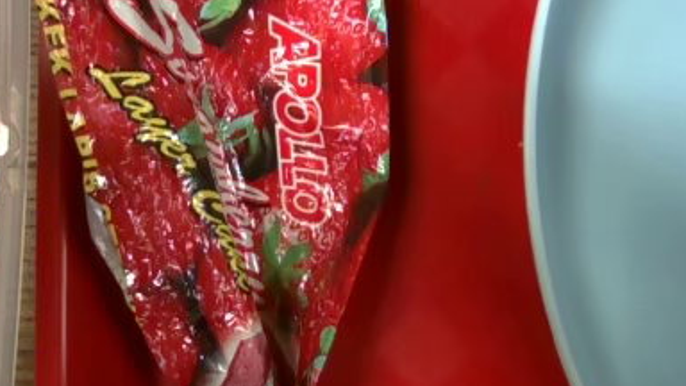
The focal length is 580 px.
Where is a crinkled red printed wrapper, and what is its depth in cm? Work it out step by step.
Pixel: (213, 9)
Edges: (86, 192), (387, 113)
Span in pixels = √((387 - 86)² + (192 - 113)²) = 311 px
Actual span ≈ 5.0 cm
Depth = focal length × actual span / span in pixels = 580 × 5.0 / 311 = 9.3 cm
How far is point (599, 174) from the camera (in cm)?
9.5
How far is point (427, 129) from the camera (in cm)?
10.3
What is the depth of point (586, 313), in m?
0.09
